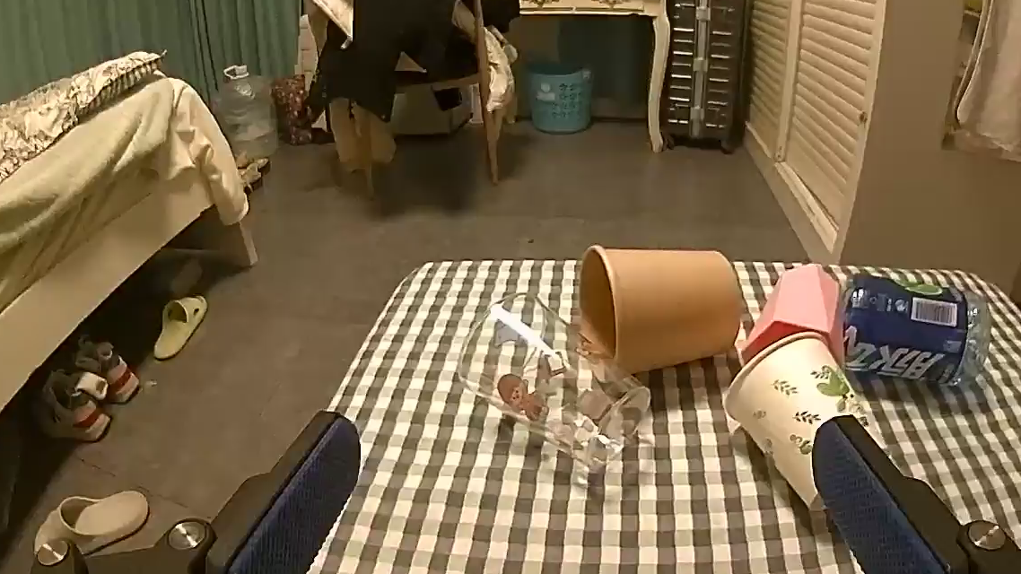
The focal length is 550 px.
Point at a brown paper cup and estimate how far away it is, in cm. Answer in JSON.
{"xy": [658, 309], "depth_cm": 32.4}
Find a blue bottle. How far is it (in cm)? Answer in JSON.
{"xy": [927, 334], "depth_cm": 31.3}
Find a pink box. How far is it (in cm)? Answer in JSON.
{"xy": [802, 300], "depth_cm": 34.0}
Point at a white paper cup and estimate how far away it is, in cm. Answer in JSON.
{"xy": [792, 386], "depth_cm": 26.8}
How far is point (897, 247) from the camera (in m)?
1.190
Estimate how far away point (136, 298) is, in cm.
126.3
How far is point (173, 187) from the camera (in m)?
1.066
